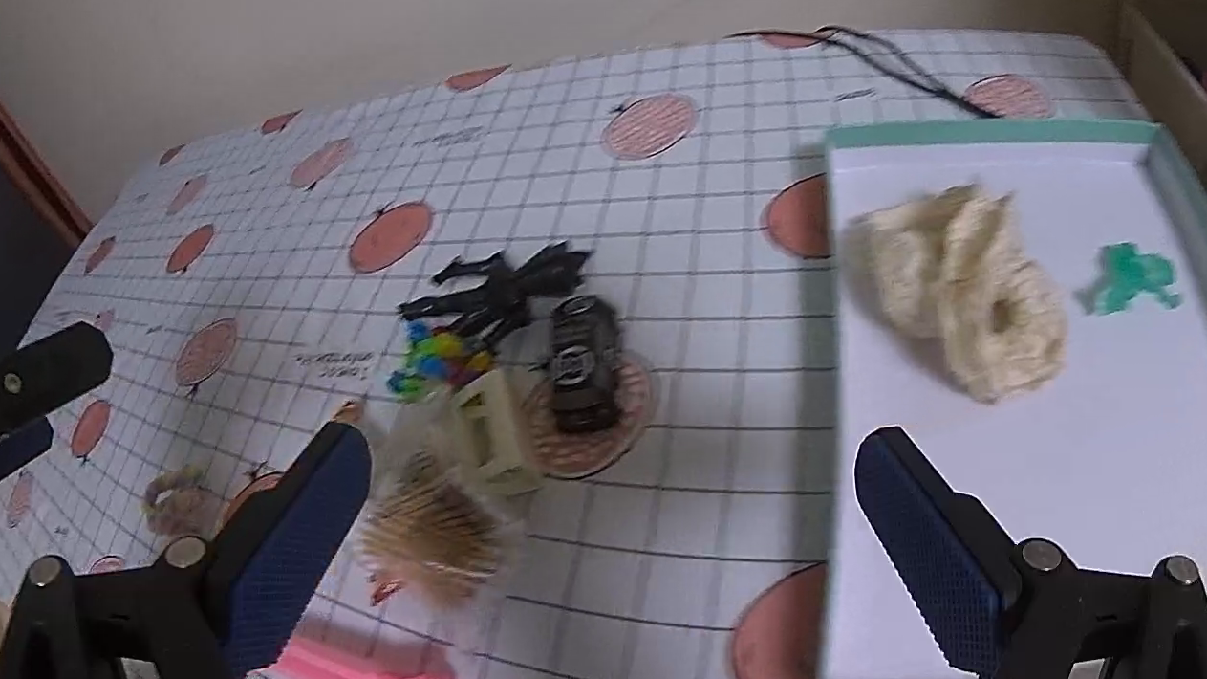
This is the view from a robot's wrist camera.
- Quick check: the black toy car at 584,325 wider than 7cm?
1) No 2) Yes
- 1
